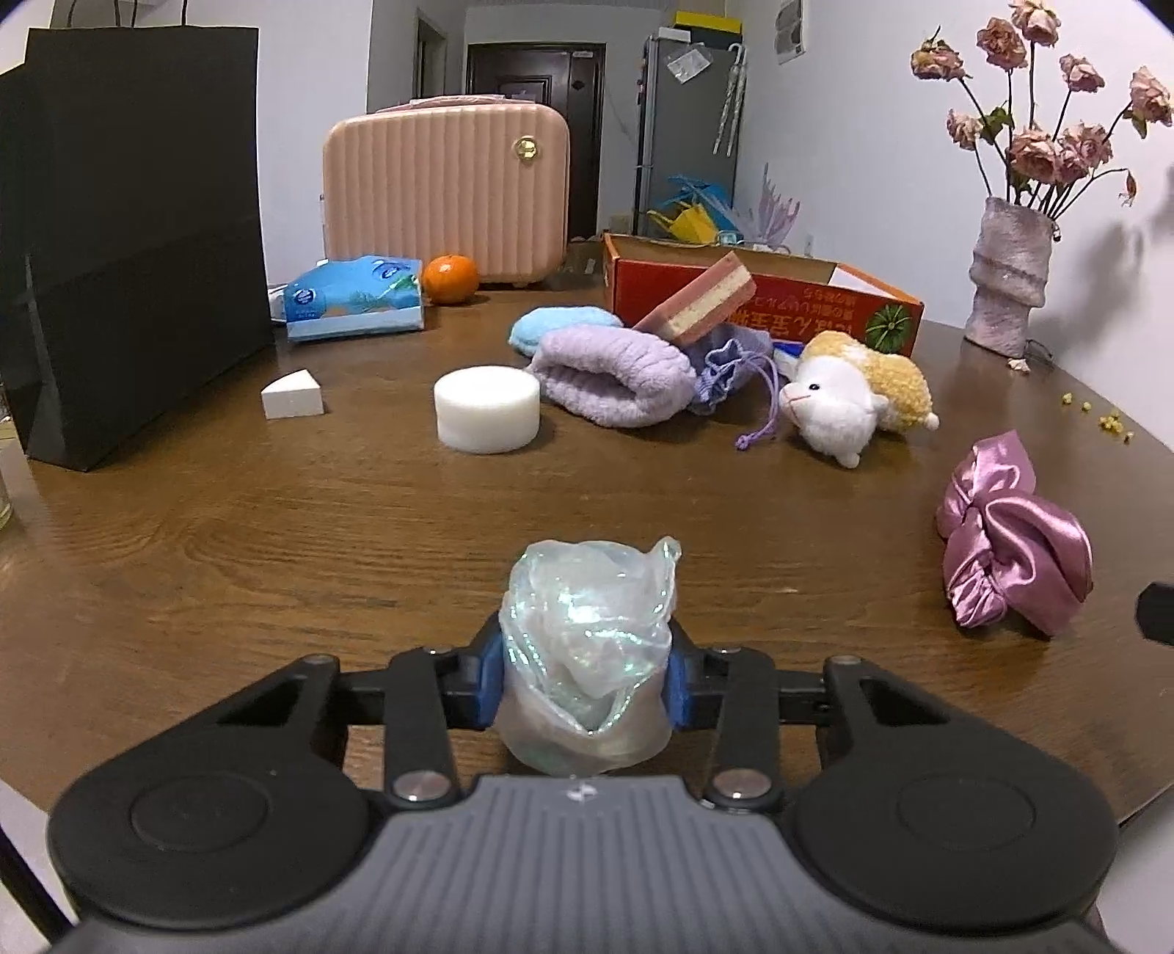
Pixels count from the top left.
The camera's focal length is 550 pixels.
Query: Sliding the red cardboard box @ column 808, row 312 straight sideways out of the frame, which way is the shorter trip, right or left?
Result: Right
Query: If an ultrasonic sensor beside the lens pinged both, which echo would return first: the translucent iridescent soft ball or the pink layered sponge block @ column 698, row 298?
Result: The translucent iridescent soft ball
Query: To drag the translucent iridescent soft ball away from the plush sheep, should I pull it rightward in the picture?
Result: No
Query: Suppose you stand behind the camera facing the same way. Which shoulder, right or left, is the plush sheep closer to?
Result: Right
Query: If the image were rotated 180 degrees in its own plane, which side of the white wedge sponge @ column 292, row 393 would the translucent iridescent soft ball be on, right or left?
Result: Left
Query: To stretch a string straight from the camera to one object, which needs the shorter string, the white wedge sponge @ column 292, row 393 or the translucent iridescent soft ball?
Result: The translucent iridescent soft ball
